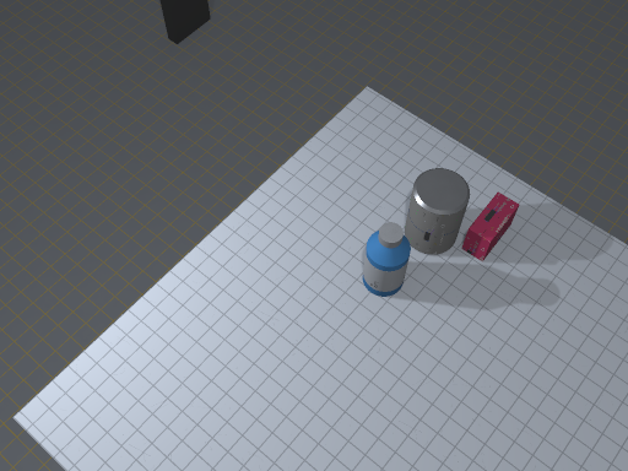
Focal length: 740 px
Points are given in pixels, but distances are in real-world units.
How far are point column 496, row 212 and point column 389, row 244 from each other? about 19 centimetres
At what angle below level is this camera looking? about 59°
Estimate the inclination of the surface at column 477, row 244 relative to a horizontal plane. about 90°
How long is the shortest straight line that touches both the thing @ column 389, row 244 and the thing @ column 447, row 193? about 4 centimetres
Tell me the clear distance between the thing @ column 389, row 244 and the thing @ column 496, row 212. about 9 centimetres
